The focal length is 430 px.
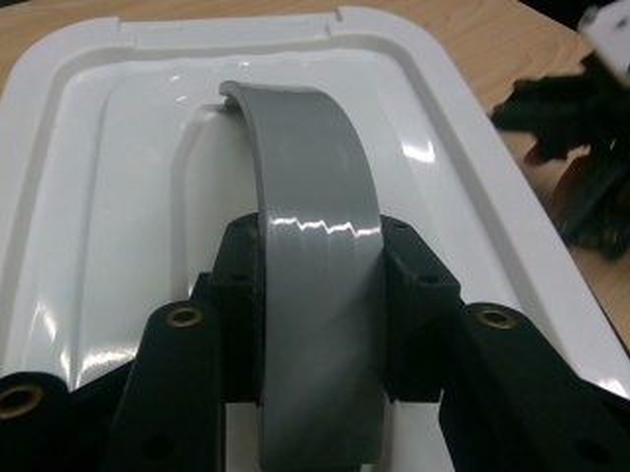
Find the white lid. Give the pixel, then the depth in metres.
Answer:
[103, 225], 0.144 metres

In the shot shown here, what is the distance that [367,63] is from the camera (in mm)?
215

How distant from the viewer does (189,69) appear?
0.19m

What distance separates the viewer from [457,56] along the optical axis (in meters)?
0.45

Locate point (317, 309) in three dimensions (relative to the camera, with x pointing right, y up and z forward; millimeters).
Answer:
(0, -14, 79)

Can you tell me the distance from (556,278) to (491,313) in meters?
0.10

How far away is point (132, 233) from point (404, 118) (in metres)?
0.13

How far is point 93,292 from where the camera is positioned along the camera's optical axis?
126 millimetres

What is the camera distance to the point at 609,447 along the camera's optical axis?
4.9 cm

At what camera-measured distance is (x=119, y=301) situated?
127mm

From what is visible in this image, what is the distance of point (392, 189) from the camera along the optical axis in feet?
0.57

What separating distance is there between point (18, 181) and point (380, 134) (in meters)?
0.14

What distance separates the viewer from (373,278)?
3.29 inches

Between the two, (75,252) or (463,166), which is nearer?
(75,252)

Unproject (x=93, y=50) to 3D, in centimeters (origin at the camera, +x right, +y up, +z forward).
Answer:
(-10.0, 8.4, 18.3)

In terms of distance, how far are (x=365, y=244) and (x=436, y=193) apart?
0.10 meters

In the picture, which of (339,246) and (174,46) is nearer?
(339,246)

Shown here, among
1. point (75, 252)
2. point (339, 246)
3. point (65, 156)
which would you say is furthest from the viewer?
point (65, 156)
